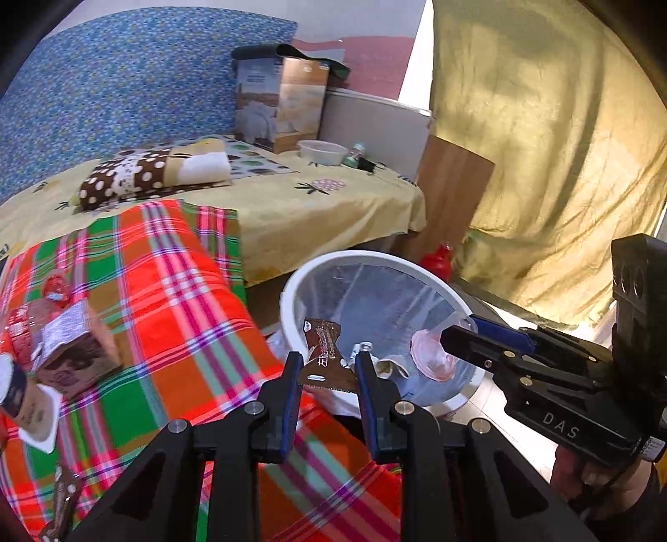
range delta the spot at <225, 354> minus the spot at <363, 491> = 5.8 cm
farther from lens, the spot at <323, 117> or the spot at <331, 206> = The spot at <323, 117>
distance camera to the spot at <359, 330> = 39.9 cm
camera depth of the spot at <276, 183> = 72.1 cm
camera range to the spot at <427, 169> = 92.0 cm
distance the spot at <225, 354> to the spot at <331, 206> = 58.3 cm
